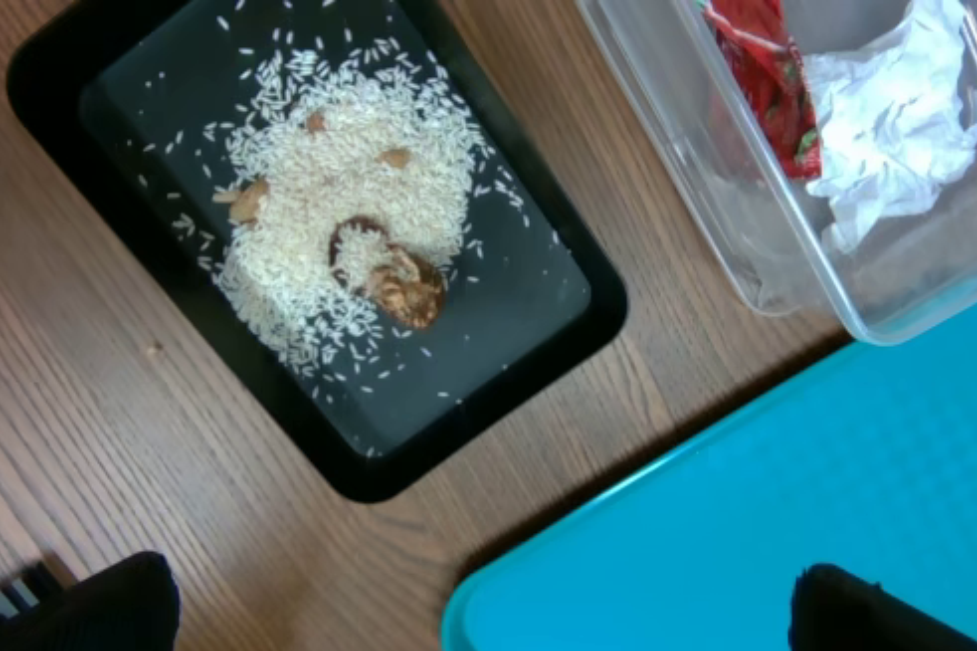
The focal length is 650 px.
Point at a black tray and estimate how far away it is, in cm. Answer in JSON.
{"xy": [124, 76], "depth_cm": 32.1}
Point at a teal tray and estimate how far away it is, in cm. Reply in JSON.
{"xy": [912, 468], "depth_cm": 40.6}
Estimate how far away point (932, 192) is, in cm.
34.3
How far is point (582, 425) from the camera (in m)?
0.383
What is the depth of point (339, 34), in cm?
32.5
